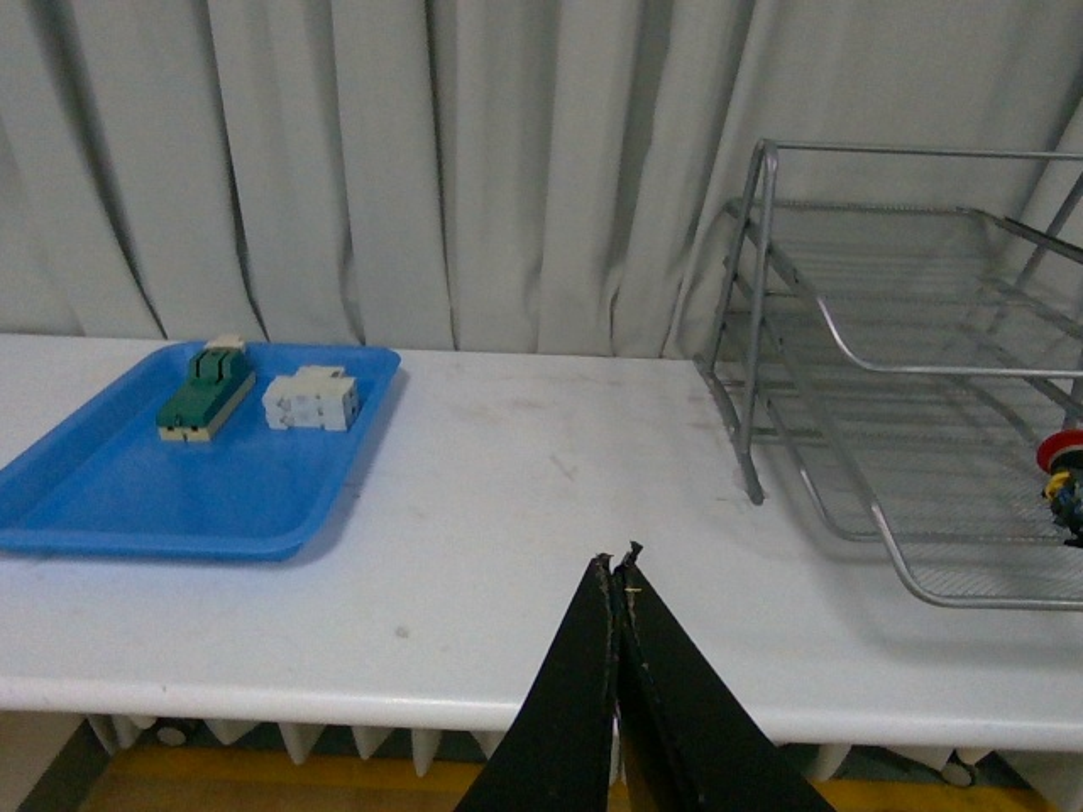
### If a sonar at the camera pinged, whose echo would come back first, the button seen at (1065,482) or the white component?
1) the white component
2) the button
2) the button

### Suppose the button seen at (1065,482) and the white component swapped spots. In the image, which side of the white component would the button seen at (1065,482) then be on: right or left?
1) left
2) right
1) left

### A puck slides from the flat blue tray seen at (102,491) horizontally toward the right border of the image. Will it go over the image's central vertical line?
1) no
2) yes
2) yes

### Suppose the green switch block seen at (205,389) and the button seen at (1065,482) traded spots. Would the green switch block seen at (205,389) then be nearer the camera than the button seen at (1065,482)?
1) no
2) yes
2) yes

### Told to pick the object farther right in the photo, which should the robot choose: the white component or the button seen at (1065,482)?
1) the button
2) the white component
1) the button

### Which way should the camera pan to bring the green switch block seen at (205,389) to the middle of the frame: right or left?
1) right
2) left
2) left

